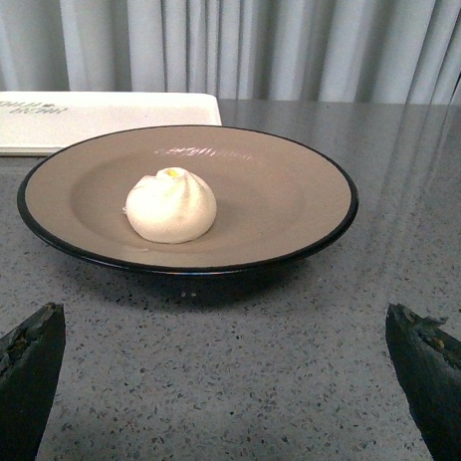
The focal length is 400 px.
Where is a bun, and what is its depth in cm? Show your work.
Location: (170, 206)
Edge pixels: (131, 226), (209, 187)
Size in pixels = √((209 - 131)² + (226 - 187)²) = 87 px
Physical size ≈ 5.5 cm
Depth = focal length · physical size / size in pixels = 400 · 5.5 / 87 = 25.3 cm
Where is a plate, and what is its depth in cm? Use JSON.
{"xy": [284, 197], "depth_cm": 29.5}
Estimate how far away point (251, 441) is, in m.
0.164
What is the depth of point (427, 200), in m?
0.357
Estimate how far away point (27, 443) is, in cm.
8.4
